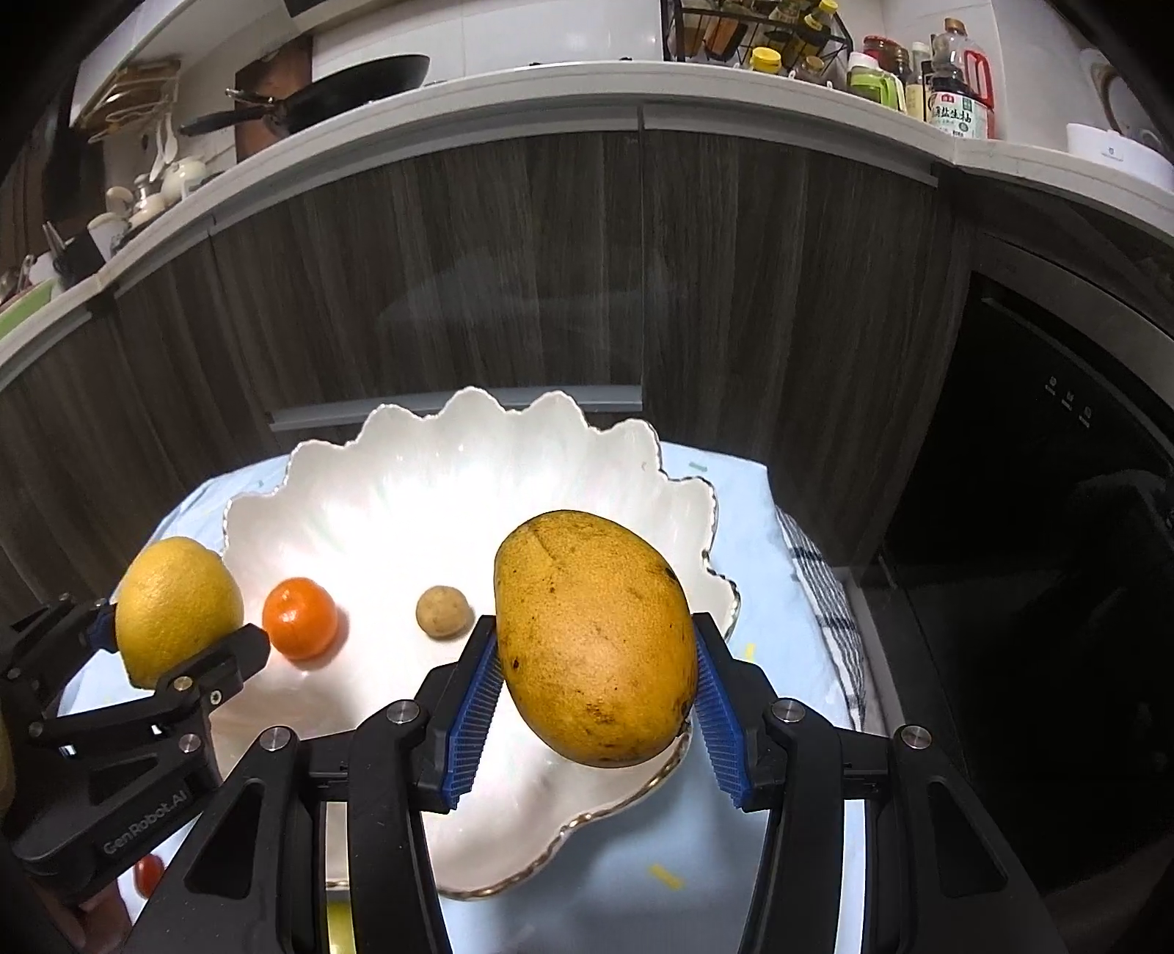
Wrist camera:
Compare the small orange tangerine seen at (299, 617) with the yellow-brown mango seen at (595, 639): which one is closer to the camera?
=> yellow-brown mango
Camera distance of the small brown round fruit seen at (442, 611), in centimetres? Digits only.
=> 21.2
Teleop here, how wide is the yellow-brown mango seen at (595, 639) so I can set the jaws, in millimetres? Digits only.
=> 46
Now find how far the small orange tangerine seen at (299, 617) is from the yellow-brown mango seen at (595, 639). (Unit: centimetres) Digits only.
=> 18.7
